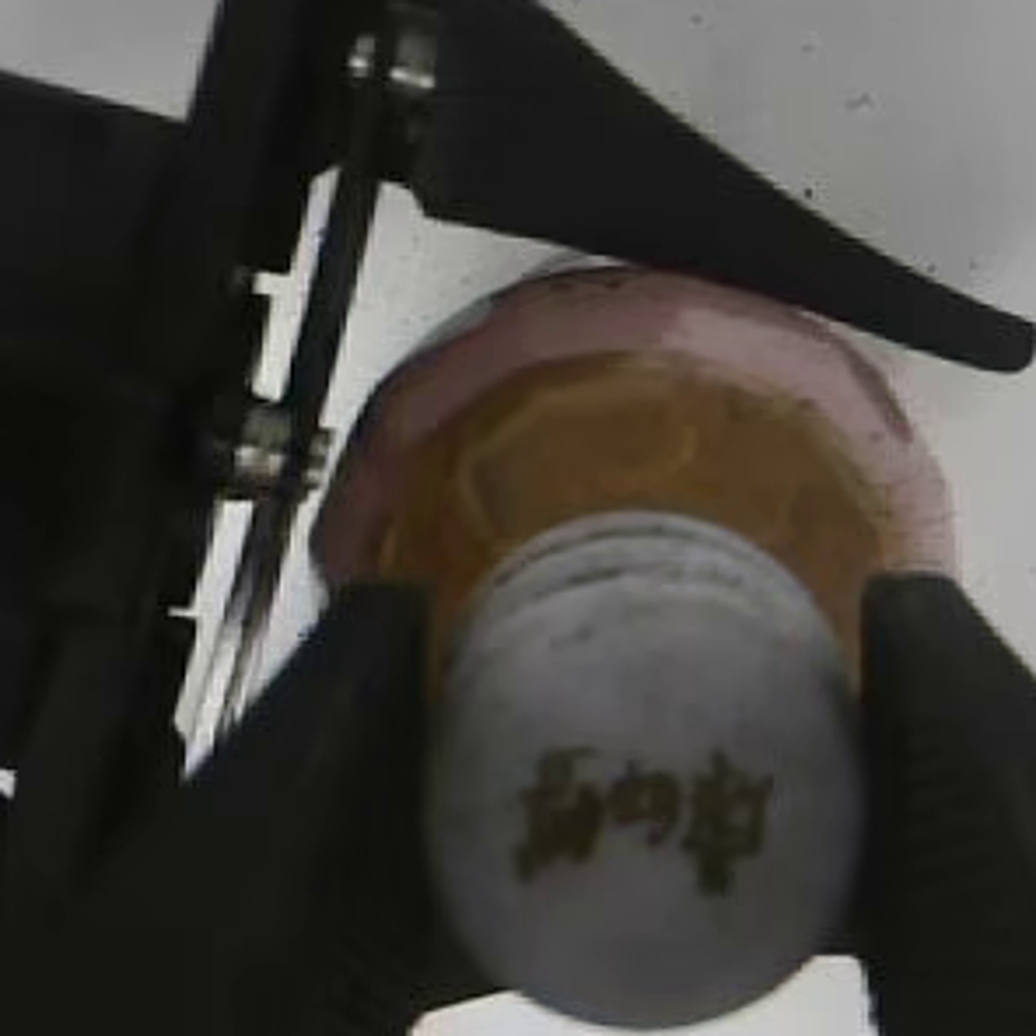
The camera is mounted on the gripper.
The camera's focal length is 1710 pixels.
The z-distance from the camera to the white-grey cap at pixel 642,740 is 110 mm.
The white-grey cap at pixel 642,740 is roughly 28 mm across.
